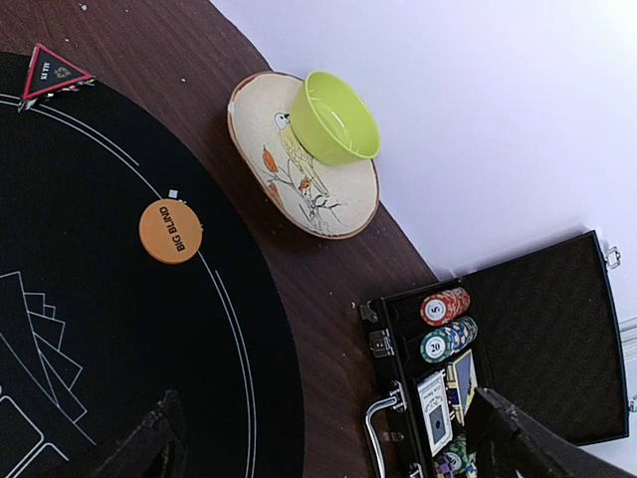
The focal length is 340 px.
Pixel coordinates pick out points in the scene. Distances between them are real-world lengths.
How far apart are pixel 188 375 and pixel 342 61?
0.355 meters

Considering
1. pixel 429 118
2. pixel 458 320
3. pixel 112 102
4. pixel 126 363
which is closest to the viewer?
pixel 126 363

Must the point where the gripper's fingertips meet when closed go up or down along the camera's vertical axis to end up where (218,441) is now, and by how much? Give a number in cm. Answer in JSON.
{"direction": "down", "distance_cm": 8.6}

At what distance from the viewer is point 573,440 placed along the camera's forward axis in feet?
1.086

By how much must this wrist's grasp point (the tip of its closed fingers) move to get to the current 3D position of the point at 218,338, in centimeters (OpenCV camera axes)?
(-7.6, 1.8, 13.3)

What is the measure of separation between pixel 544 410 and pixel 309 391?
0.369 meters

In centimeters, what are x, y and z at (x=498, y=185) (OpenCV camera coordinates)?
(21.6, -6.2, 37.7)

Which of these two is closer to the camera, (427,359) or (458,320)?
(427,359)

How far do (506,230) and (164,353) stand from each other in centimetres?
41.6

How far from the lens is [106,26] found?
233mm

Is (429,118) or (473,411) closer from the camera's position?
(473,411)

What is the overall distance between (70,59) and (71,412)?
0.877 ft

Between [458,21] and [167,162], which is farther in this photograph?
[458,21]

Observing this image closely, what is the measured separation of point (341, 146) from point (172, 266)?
18.4 cm

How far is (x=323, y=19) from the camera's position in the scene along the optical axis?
33.3 cm

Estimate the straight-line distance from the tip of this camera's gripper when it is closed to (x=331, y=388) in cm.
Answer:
20.6

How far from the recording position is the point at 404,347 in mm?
309

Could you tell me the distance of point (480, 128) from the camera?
0.345 metres

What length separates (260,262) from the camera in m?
0.274

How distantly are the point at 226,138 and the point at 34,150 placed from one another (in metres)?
0.172

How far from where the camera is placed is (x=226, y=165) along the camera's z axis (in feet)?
0.942

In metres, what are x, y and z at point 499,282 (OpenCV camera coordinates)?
(0.247, 0.065, 0.428)

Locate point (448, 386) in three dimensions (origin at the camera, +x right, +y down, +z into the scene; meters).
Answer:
(0.158, 0.191, 0.380)

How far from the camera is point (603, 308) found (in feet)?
1.070

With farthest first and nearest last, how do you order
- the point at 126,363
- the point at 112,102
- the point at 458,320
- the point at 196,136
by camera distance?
the point at 458,320 > the point at 196,136 > the point at 112,102 > the point at 126,363

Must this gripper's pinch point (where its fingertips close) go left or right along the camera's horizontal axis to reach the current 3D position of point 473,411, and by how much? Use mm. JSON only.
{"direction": "right", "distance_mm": 46}

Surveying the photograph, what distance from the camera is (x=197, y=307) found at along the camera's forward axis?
0.222m
